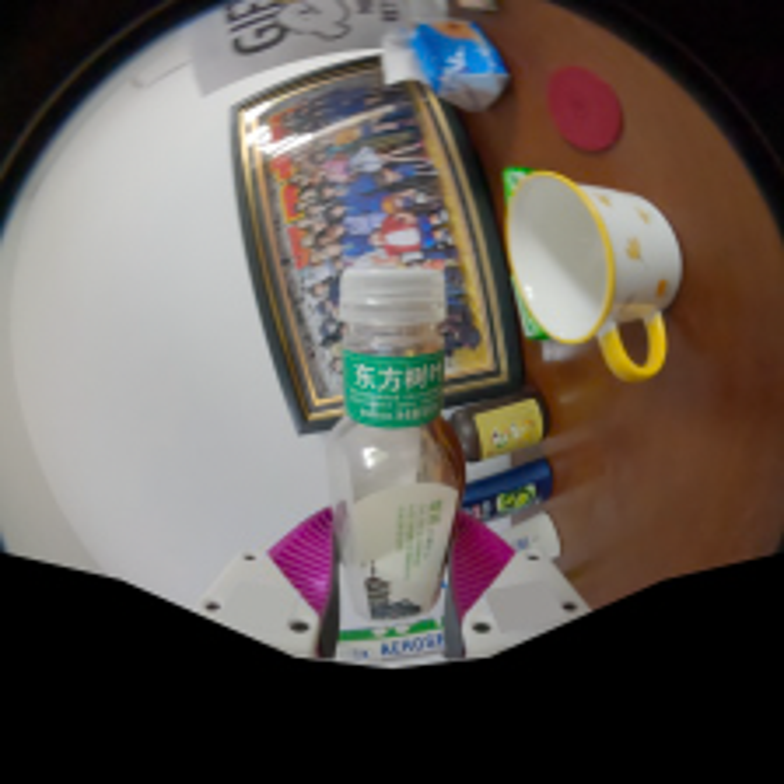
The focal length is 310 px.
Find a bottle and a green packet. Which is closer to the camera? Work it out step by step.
Bottle: at (512, 421), depth ≈ 34.8 cm
Green packet: at (509, 180), depth ≈ 23.8 cm
Comparison: 23.8 < 34.8
Closer to the camera: green packet
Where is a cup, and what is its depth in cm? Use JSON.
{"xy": [575, 236], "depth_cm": 14.0}
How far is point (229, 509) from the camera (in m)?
0.556
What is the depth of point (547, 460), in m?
0.380
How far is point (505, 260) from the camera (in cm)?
35.1
